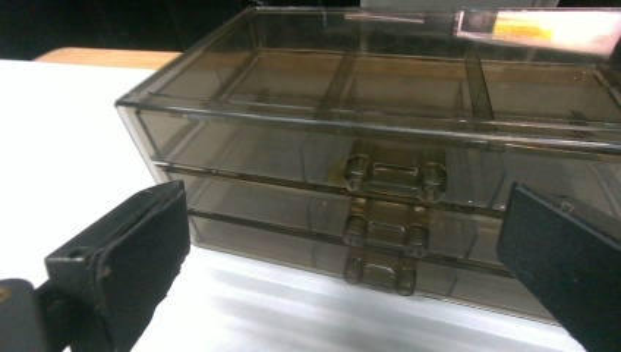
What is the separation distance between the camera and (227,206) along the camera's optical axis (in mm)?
163

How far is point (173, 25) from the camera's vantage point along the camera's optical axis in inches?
56.33

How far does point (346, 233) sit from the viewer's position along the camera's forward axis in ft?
0.446

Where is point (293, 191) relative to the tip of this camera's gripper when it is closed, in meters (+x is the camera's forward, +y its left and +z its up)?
(0.029, 0.016, 0.000)

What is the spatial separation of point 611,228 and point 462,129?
4.7cm

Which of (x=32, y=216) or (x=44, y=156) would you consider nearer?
(x=32, y=216)

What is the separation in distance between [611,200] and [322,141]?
0.315ft

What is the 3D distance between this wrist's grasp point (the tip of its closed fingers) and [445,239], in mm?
58

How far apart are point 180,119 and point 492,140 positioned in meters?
0.115

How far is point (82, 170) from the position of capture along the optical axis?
0.266 meters

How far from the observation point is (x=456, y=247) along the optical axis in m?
0.136

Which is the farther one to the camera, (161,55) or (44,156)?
(161,55)

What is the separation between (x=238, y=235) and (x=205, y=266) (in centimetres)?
3.4

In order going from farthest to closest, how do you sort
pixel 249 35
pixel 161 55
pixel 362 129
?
pixel 161 55
pixel 249 35
pixel 362 129

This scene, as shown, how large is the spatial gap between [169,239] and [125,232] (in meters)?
0.015

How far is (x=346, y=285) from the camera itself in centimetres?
17.6

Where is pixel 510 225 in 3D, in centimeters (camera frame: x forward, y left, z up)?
(8.4, -5.3, -1.3)

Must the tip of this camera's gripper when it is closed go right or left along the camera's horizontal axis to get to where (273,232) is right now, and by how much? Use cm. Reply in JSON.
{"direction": "left", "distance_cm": 2.8}

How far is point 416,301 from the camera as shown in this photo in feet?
0.544

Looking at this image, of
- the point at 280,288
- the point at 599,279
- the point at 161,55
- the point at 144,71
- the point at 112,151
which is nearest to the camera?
the point at 599,279

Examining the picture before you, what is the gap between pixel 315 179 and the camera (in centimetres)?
13.2

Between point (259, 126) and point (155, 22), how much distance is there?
1.585m

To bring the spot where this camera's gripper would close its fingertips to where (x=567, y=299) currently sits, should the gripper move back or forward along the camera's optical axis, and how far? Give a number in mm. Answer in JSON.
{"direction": "back", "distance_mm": 42}

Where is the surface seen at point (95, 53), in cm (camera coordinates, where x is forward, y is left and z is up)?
(49.8, 33.7, 19.2)

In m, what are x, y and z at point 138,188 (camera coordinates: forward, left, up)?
(0.245, 0.133, -0.010)

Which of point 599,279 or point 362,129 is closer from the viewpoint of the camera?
point 599,279

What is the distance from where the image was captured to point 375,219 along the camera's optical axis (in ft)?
0.448
